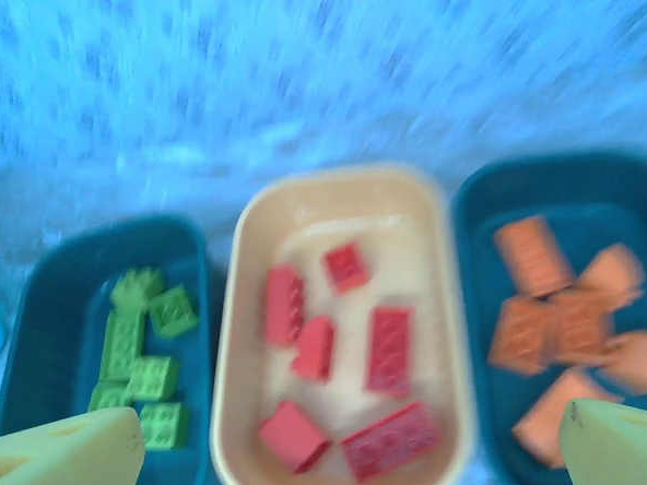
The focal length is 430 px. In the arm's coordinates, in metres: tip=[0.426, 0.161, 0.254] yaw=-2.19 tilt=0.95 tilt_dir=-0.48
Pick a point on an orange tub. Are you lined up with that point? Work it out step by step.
Orange tub: pixel (449, 362)
Spot straight below the gripper: (415, 467)
Offset right in the picture ≈ 0.029 m
Offset up in the picture ≈ 0.060 m
Picture right, in the arm's axes = (cos(yaw), sin(yaw)) = (cos(-2.19), sin(-2.19)) = (-0.580, -0.814)
Picture up, in the arm's axes = (-sin(yaw), cos(yaw)) = (0.814, -0.580)
Move = offset right · picture right + offset up · picture up = 0.029 · (-0.580, -0.814) + 0.060 · (0.814, -0.580) = (0.032, -0.058) m
New position = tip + move = (0.426, 0.161) + (0.032, -0.058) = (0.458, 0.103) m
Distance to move = √(0.032² + (-0.058)²) = 0.066 m
Lined up (within 0.02 m)? 0.066 ≥ 0.02, so no
